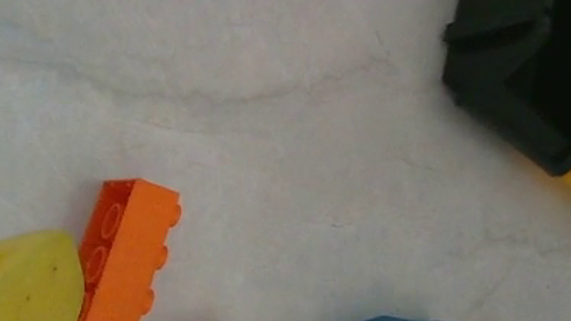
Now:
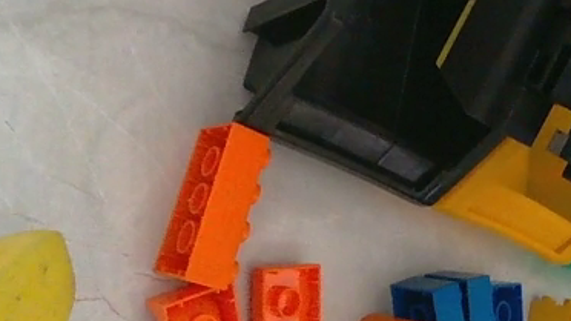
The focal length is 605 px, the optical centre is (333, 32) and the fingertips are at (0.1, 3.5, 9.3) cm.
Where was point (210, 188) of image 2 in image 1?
[108, 253]
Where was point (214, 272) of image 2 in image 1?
out of view
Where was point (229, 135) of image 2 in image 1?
[132, 191]
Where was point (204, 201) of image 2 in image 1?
[101, 269]
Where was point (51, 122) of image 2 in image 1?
out of view
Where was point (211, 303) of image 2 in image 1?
out of view
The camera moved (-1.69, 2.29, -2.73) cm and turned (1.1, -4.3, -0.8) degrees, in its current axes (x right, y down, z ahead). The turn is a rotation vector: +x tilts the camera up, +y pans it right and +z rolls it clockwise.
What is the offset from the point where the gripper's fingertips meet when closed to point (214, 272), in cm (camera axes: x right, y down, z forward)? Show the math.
Same point in image 1: out of view, so can't triangulate
Depth by eye ≈ 23.3 cm
Right of the camera = (x - centre x) × depth / focal length = (214 - 333) × 23.3 / 605 = -4.6 cm
Down from the camera = (y - centre y) × depth / focal length = (272 - 32) × 23.3 / 605 = 9.2 cm
From the fingertips = (right, down, depth) - fingertips = (-4.6, 9.2, 23.3) - (0.1, 3.5, 9.3) = (-4.7, 5.7, 14.0) cm
Between the fingers? no
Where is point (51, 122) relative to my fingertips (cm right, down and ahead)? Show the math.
Same point in image 1: out of view, so can't triangulate
Depth by eye ≈ 23.6 cm
Right of the camera = (x - centre x) × depth / focal length = (51 - 333) × 23.6 / 605 = -11.0 cm
Down from the camera = (y - centre y) × depth / focal length = (122 - 32) × 23.6 / 605 = 3.5 cm
From the fingertips = (right, down, depth) - fingertips = (-11.0, 3.5, 23.6) - (0.1, 3.5, 9.3) = (-11.1, 0.0, 14.3) cm
Between the fingers? no
